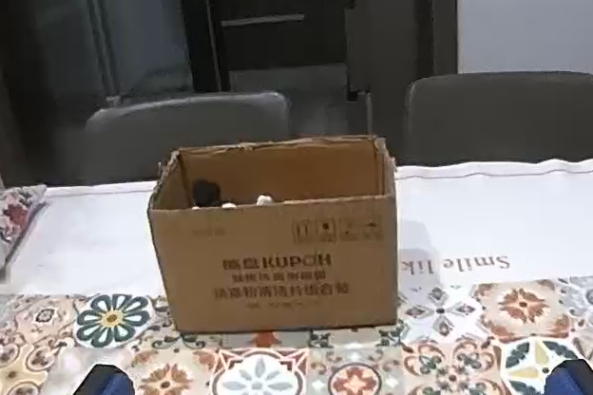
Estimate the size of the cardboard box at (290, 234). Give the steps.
Actual span ≈ 22.3 cm
Edge pixels: (154, 241), (395, 229)
Apparent span = √((395 - 154)² + (241 - 229)²) = 241 px
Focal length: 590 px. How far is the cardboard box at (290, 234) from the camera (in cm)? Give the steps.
Depth = focal length × actual span / apparent span = 590 × 22.3 / 241 = 54.6 cm
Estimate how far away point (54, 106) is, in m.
1.847
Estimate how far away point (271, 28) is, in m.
3.484
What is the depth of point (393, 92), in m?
1.924
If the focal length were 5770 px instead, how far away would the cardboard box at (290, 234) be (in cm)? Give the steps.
Depth = focal length × actual span / apparent span = 5770 × 22.3 / 241 = 533.9 cm
